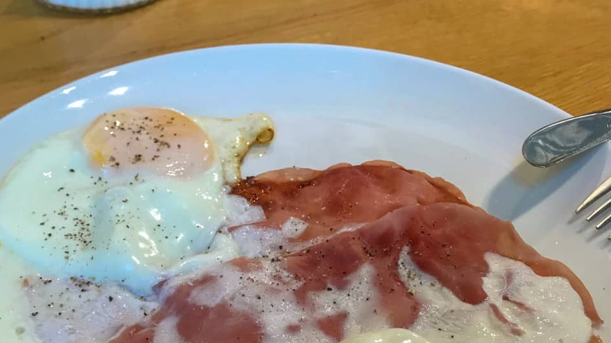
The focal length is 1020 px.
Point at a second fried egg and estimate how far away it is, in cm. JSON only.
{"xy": [123, 193], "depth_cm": 31.5}
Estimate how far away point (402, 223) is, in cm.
30.2
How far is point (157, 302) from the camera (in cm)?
29.5
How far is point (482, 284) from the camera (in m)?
0.287
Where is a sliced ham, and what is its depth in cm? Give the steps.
Position in the image: (339, 196)
Edge pixels: (235, 193), (459, 189)
Span in the image = sqrt((459 - 235)^2 + (193 - 189)^2) = 224 px
Physical span: about 7.1 cm
Depth = focal length * physical span / span in the image = 1020 * 7.1 / 224 = 32.3 cm
